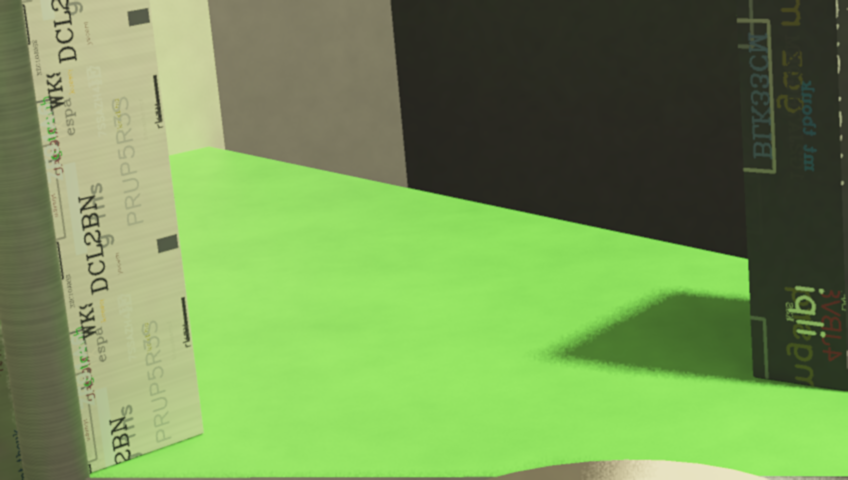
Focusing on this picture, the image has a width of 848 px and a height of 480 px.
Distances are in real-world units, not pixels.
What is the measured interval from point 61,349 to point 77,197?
6.1 cm

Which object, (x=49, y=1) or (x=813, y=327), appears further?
(x=813, y=327)

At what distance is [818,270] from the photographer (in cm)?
66.0

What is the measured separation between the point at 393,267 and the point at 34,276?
0.314 m

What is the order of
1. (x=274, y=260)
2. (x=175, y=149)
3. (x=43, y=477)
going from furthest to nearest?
(x=175, y=149), (x=274, y=260), (x=43, y=477)

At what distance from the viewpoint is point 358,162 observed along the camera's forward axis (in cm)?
400.8

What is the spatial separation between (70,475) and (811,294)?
26.8 centimetres

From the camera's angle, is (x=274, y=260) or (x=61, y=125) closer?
(x=61, y=125)

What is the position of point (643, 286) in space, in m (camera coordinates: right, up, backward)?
(0.097, -0.021, -0.816)

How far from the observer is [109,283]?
0.646 m

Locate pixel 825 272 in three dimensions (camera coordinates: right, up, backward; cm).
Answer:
(14.3, -1.2, -65.8)

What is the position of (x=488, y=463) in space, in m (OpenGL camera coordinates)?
(0.022, -0.076, -0.629)

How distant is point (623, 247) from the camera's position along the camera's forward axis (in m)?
0.881

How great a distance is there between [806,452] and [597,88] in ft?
1.862

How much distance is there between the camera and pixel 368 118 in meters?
3.991

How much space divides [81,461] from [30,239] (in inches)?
3.09

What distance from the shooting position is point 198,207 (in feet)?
3.421

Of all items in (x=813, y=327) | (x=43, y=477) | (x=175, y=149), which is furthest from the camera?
(x=175, y=149)

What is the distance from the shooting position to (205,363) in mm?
764

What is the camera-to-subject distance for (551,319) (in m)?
0.781

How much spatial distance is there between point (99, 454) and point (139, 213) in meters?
0.087

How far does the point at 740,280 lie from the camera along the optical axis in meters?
0.812
